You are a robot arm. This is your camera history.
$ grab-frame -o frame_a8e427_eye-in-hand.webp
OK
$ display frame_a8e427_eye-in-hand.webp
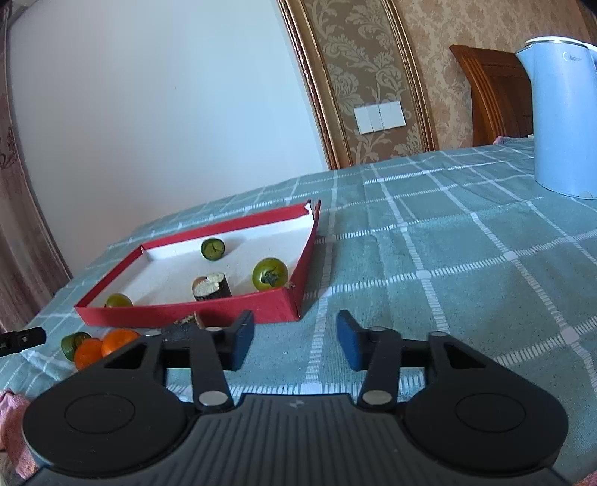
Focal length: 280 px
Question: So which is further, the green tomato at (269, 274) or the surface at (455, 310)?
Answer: The green tomato at (269, 274)

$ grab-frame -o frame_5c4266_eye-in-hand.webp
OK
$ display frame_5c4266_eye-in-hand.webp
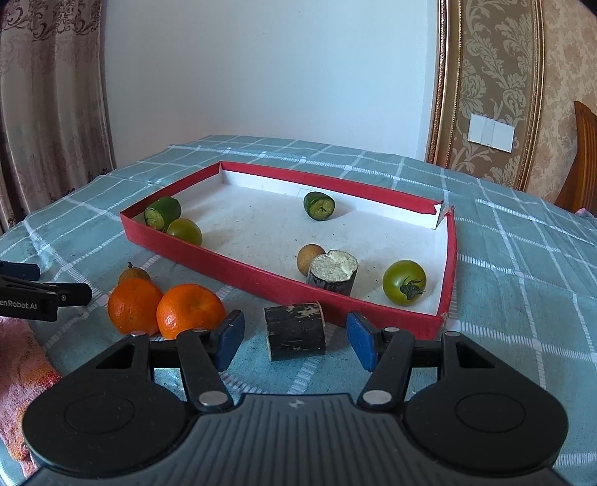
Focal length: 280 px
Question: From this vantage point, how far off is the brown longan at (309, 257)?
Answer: 8.4 inches

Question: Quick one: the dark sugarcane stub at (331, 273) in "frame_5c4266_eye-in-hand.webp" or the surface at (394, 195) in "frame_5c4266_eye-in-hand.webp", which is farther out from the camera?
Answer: The surface at (394, 195) in "frame_5c4266_eye-in-hand.webp"

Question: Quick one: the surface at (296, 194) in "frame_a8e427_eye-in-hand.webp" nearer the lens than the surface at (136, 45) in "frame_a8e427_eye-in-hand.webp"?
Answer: Yes

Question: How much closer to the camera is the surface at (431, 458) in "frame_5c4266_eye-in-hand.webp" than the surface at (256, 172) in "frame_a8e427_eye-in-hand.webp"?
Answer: 34.7 inches

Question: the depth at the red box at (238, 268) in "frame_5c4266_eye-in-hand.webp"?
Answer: 7.6 inches

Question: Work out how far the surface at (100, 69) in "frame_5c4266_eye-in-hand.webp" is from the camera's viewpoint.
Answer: 28.6 inches

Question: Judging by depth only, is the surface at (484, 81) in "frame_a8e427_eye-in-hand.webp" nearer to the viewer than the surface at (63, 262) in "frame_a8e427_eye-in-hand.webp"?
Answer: Yes

